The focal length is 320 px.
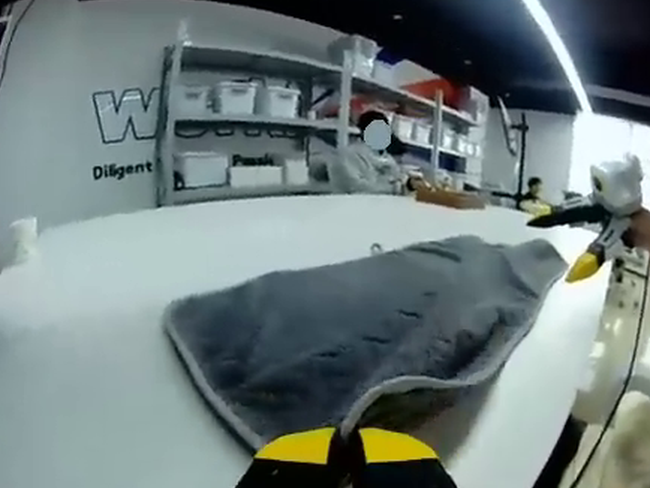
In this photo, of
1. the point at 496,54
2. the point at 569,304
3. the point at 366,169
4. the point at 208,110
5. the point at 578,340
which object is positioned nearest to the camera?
the point at 578,340

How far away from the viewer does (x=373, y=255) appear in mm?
513

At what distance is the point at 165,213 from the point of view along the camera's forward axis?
0.925 m

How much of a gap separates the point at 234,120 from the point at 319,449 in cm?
239.7

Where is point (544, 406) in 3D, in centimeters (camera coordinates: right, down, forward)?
(16.2, 11.4, 17.0)

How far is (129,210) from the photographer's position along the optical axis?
2338mm

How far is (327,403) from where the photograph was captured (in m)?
0.175

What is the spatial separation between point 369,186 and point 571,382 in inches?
69.23

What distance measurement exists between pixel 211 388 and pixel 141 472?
7.7cm

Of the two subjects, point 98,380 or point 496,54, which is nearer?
point 98,380

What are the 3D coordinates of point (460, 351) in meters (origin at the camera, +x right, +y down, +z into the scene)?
(0.110, 0.084, 0.230)

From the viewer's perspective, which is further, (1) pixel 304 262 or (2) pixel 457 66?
(2) pixel 457 66

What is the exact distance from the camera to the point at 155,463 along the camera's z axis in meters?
0.123

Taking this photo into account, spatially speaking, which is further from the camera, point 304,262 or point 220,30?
point 220,30

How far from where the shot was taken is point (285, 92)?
2.363 m

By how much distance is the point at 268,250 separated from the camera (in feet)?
1.691

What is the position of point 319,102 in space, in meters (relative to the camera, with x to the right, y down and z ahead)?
(-0.073, -1.563, 3.261)

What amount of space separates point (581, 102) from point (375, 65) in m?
3.550

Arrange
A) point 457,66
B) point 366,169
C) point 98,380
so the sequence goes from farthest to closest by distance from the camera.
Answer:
point 457,66 → point 366,169 → point 98,380

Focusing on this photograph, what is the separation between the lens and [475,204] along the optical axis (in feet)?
4.834

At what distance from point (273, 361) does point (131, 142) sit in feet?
9.016

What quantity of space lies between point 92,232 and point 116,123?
6.827ft

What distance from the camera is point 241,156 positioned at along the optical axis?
2.914m
